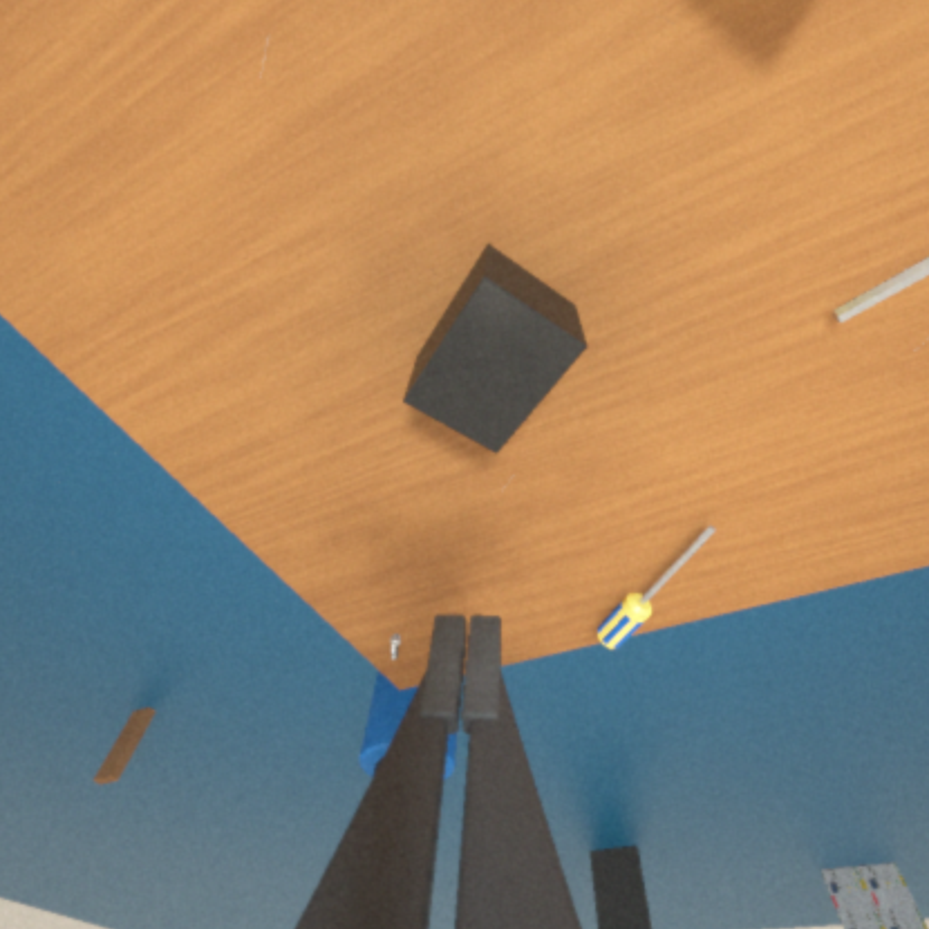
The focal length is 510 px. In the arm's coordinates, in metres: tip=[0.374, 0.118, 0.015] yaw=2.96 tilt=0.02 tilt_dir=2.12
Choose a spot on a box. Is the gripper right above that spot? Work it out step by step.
Box: at (495, 352)
Going straight down, the gripper lands at: (485, 387)
Gap right in the picture ≈ 0.004 m
Gap up in the picture ≈ 0.015 m
Picture right, in the arm's axes = (cos(yaw), sin(yaw)) = (cos(2.96), sin(2.96)) = (-0.984, 0.181)
Picture up, in the arm's axes = (-sin(yaw), cos(yaw)) = (-0.181, -0.984)
Move = gap right × picture right + gap up × picture up = 0.004 × (-0.984, 0.181) + 0.015 × (-0.181, -0.984) = (-0.007, -0.014) m
Target = tip + move = (0.374, 0.118) + (-0.007, -0.014) = (0.367, 0.104) m
Distance to move = √((-0.007)² + (-0.014)²) = 0.016 m
Lined up (within 0.02 m)? 0.016 < 0.02, so yes
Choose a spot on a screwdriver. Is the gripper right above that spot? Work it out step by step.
Screwdriver: at (636, 603)
Going straight down, the gripper lands at: (485, 387)
Gap right in the picture ≈ 0.093 m
Gap up in the picture ≈ -0.179 m
Picture right, in the arm's axes = (cos(yaw), sin(yaw)) = (cos(2.96), sin(2.96)) = (-0.984, 0.181)
Picture up, in the arm's axes = (-sin(yaw), cos(yaw)) = (-0.181, -0.984)
Move = gap right × picture right + gap up × picture up = 0.093 × (-0.984, 0.181) + (-0.179) × (-0.181, -0.984) = (-0.059, 0.193) m
Target = tip + move = (0.374, 0.118) + (-0.059, 0.193) = (0.315, 0.311) m
Distance to move = √((-0.059)² + 0.193²) = 0.202 m
Lined up (within 0.02 m)? 0.202 ≥ 0.02, so no
